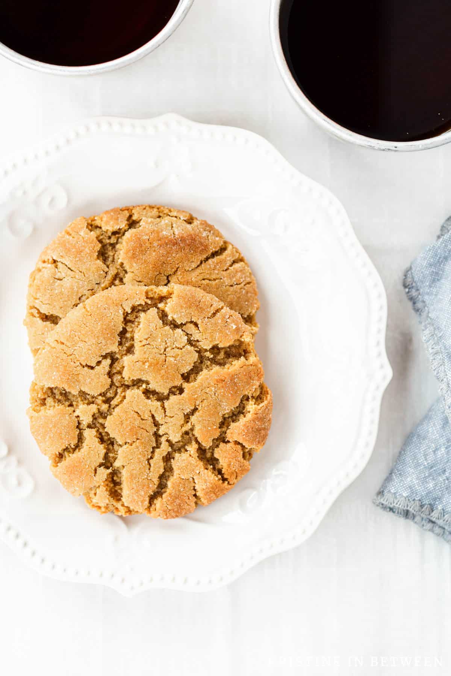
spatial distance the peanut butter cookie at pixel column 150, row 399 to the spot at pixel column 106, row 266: 5.4 centimetres
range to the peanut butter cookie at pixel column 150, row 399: 35.4 centimetres
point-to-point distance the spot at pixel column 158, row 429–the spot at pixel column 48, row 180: 10.6 centimetres
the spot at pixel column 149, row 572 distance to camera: 36.6 centimetres
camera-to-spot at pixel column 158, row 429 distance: 35.6 centimetres
